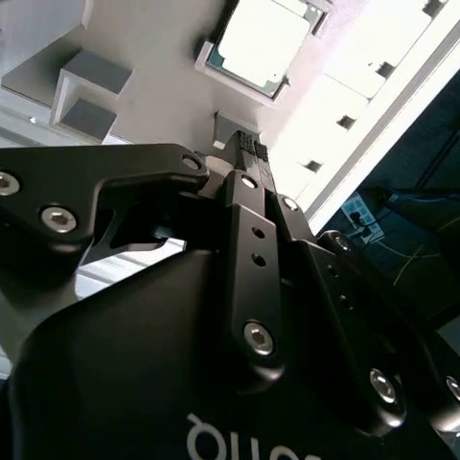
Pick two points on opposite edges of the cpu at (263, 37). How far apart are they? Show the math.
Physical size ≈ 4.4 cm
Opposite edges: (229, 18), (295, 56)
Size in pixels = √((295 - 229)² + (56 - 18)²) = 76 px
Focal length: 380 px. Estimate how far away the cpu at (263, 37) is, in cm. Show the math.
Distance from the camera = focal length × physical size / size in pixels = 380 × 4.4 / 76 = 22.0 cm
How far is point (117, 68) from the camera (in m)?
0.236
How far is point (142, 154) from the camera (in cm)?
10.9
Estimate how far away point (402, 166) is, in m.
1.204
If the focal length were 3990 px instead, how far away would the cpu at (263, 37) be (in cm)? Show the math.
Distance from the camera = focal length × physical size / size in pixels = 3990 × 4.4 / 76 = 231.0 cm
